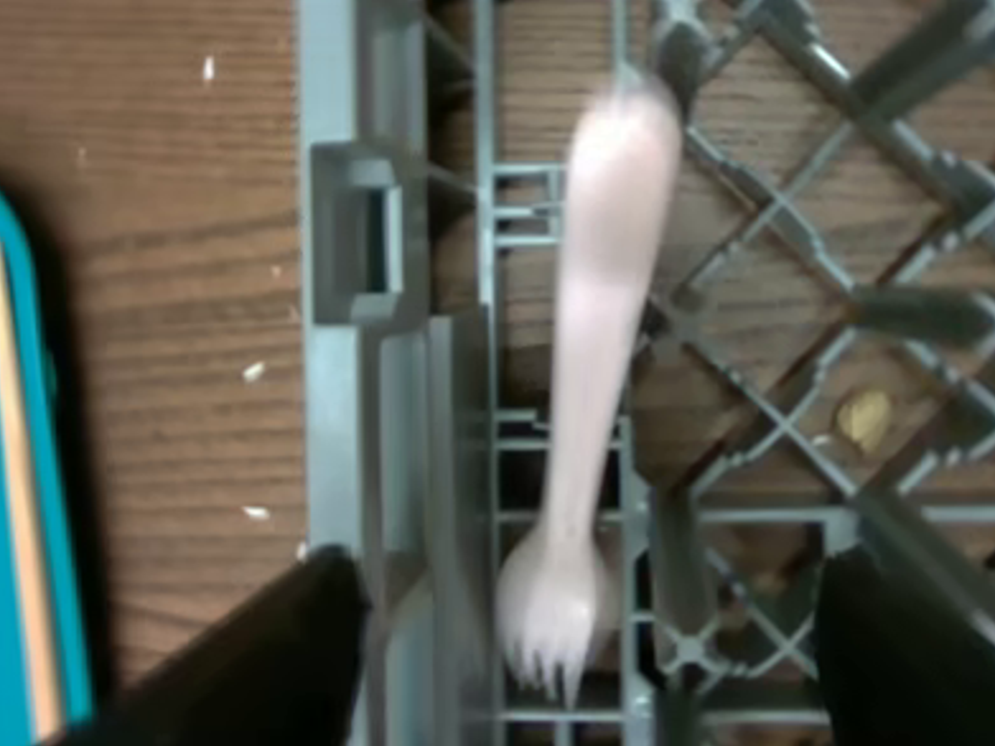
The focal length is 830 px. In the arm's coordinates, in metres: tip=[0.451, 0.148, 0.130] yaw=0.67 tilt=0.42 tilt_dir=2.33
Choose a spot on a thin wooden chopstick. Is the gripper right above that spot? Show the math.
Thin wooden chopstick: pixel (3, 342)
Spot straight below the gripper: (608, 423)
Offset right in the picture ≈ -0.165 m
Offset up in the picture ≈ 0.019 m
Picture right, in the arm's axes = (cos(yaw), sin(yaw)) = (cos(0.67), sin(0.67)) = (0.784, 0.621)
Picture up, in the arm's axes = (-sin(yaw), cos(yaw)) = (-0.621, 0.784)
Move = offset right * picture right + offset up * picture up = -0.165 * (0.784, 0.621) + 0.019 * (-0.621, 0.784) = (-0.141, -0.088) m
Target = tip + move = (0.451, 0.148) + (-0.141, -0.088) = (0.310, 0.060) m
Length of the move = sqrt((-0.141)^2 + (-0.088)^2) = 0.166 m
Lined up (within 0.02 m)? 0.166 >= 0.02, so no
